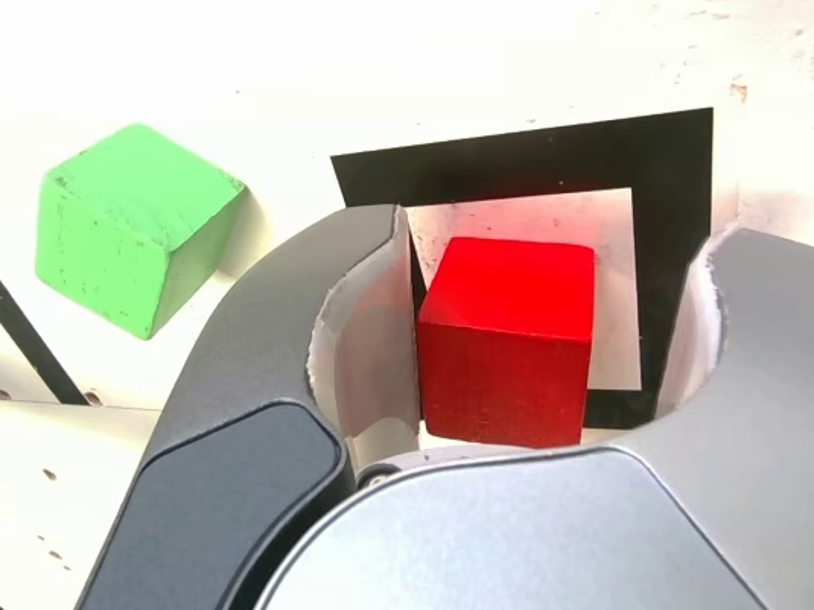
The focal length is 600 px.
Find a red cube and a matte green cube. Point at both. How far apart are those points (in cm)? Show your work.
Red cube: at (505, 315), depth ≈ 14.0 cm
Matte green cube: at (137, 213), depth ≈ 15.6 cm
Offset across the image ≈ 9.8 cm
Depth offset = 15.6 − 14.0 = 1.6 cm
Distance = √(offset across the image² + depth offset²) = √(9.8² + 1.6²) = 9.9 cm
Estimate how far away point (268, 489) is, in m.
0.06
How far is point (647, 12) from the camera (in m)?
0.13
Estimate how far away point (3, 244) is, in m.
0.23
